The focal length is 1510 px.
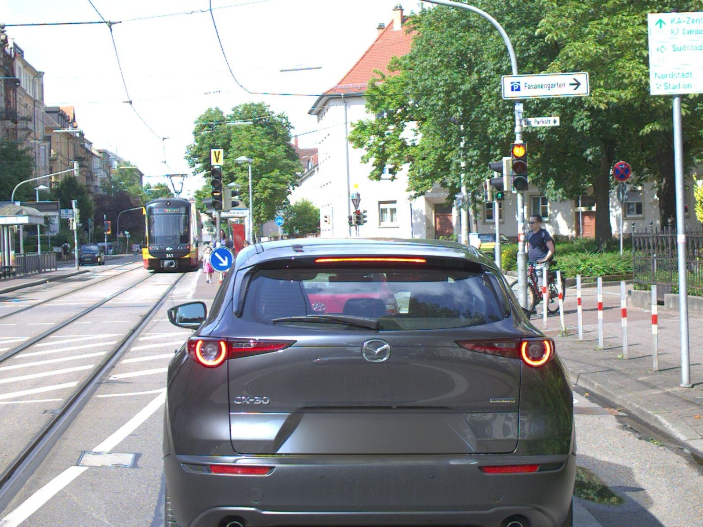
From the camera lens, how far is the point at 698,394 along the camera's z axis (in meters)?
13.9

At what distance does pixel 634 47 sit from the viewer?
1303 inches

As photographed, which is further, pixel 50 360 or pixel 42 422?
pixel 50 360

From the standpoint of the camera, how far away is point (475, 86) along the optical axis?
44864mm

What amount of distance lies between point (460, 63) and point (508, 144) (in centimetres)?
290

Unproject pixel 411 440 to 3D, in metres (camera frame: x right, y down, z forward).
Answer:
(0.24, 0.71, 6.08)

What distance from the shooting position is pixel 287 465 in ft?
19.8

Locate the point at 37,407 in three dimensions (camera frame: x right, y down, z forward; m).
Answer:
(-2.85, 1.30, 13.64)

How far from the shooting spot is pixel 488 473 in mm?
6006

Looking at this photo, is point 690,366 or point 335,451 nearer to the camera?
point 335,451

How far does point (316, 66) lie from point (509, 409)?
55.1 metres

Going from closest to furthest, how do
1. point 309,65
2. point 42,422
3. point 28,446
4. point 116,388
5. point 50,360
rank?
point 28,446
point 42,422
point 116,388
point 50,360
point 309,65

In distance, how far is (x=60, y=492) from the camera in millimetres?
9063

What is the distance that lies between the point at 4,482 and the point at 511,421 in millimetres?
4471

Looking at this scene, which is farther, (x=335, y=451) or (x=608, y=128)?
(x=608, y=128)

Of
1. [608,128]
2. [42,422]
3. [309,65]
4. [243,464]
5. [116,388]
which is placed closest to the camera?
[243,464]

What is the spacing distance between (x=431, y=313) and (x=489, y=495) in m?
0.98

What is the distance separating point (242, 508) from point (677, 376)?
10.3 meters

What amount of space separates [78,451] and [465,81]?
35504 mm

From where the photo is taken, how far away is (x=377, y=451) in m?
6.14

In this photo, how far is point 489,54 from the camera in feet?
155

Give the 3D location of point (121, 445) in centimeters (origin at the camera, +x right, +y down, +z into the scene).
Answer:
(-170, 135, 1117)

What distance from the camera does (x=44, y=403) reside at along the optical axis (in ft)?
45.8
